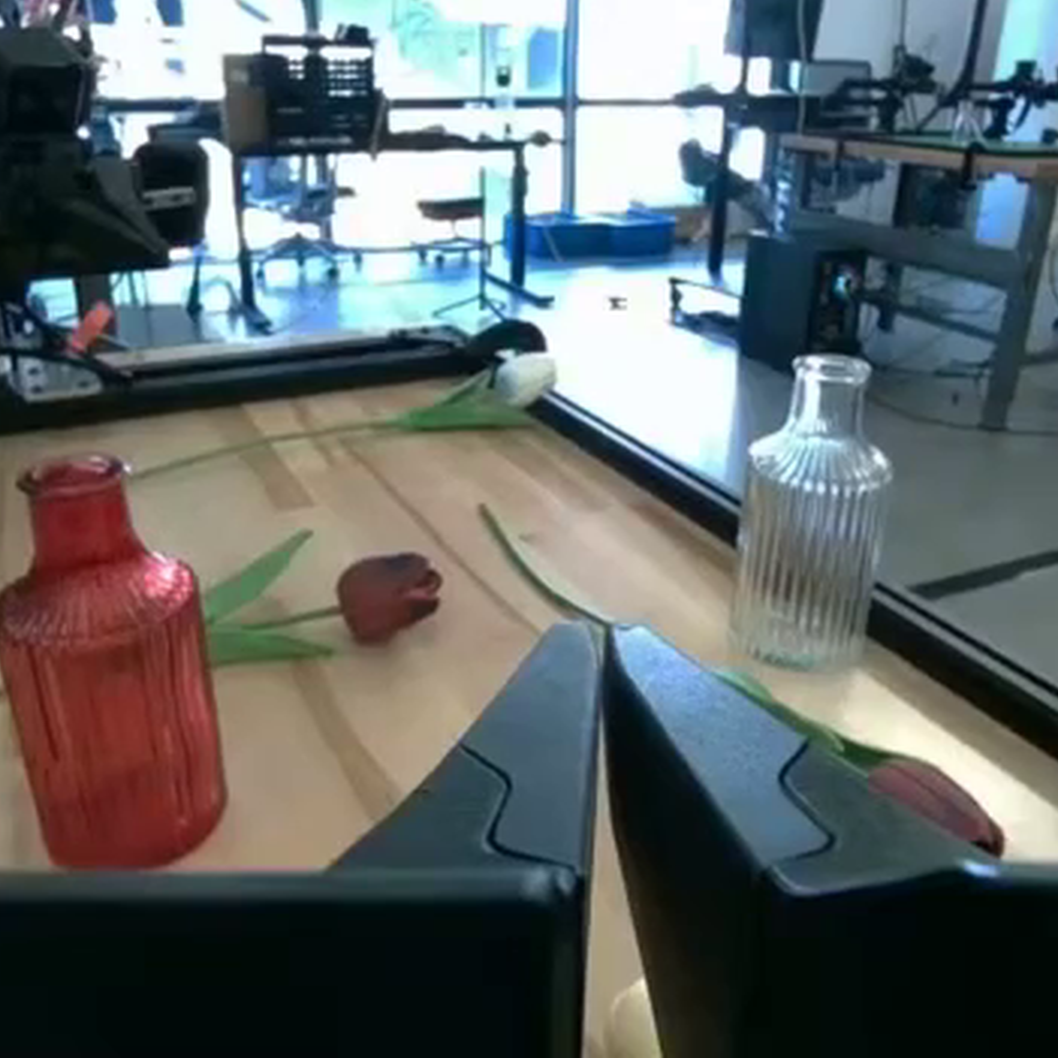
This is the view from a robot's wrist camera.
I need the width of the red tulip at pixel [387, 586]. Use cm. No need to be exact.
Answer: 4
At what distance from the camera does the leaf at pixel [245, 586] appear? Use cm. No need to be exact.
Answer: 44
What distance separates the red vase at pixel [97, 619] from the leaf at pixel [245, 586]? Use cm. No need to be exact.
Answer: 16
